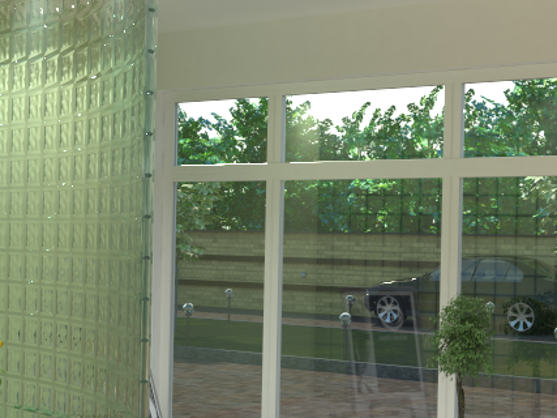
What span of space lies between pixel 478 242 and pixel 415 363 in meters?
1.06

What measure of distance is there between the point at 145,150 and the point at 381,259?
3.74 meters

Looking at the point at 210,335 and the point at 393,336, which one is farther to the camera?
the point at 210,335

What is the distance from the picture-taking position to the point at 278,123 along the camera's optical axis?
31.5ft

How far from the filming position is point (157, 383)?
1023cm

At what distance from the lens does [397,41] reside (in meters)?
8.84

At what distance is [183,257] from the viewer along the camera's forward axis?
1017 centimetres

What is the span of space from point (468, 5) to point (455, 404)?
2939 mm

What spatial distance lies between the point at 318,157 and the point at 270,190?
0.53 meters

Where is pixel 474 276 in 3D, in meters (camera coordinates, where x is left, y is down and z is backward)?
(-1.45, 0.50, -8.54)

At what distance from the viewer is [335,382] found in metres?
9.21

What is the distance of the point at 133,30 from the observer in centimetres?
599

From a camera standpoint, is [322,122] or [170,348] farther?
[170,348]

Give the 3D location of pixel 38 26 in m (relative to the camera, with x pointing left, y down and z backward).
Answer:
(1.49, -1.13, -7.24)

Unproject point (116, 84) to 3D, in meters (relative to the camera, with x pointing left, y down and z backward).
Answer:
(0.88, -0.67, -6.31)

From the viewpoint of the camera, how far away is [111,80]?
21.0 feet

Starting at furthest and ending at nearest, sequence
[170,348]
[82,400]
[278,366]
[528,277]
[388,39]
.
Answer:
[170,348], [278,366], [388,39], [528,277], [82,400]

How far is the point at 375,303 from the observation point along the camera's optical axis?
29.6 ft

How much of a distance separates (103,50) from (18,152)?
120cm

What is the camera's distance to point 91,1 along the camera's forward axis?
6695 mm

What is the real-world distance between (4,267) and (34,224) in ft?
1.45

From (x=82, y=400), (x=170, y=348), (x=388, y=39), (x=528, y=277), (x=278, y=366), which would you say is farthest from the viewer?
(x=170, y=348)

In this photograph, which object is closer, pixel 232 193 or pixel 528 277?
pixel 528 277
